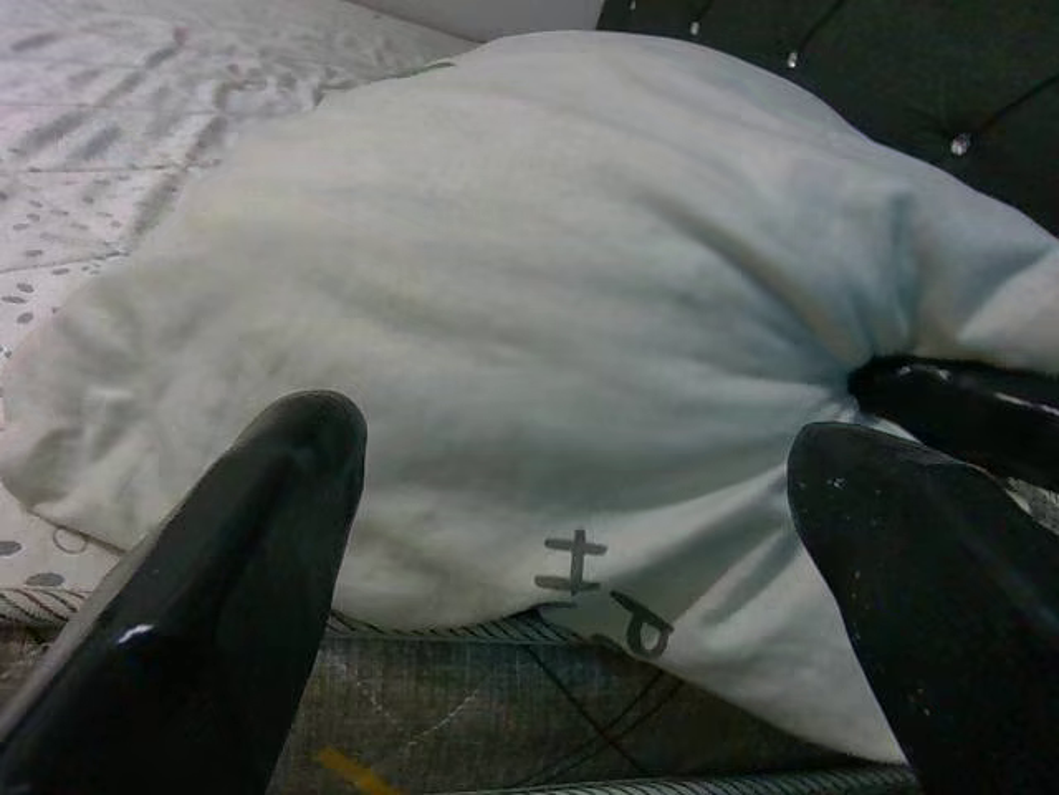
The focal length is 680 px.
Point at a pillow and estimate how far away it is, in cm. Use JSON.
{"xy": [546, 317], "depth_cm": 18.5}
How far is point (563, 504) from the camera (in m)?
0.192
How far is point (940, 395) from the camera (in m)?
0.198
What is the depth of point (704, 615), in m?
0.205
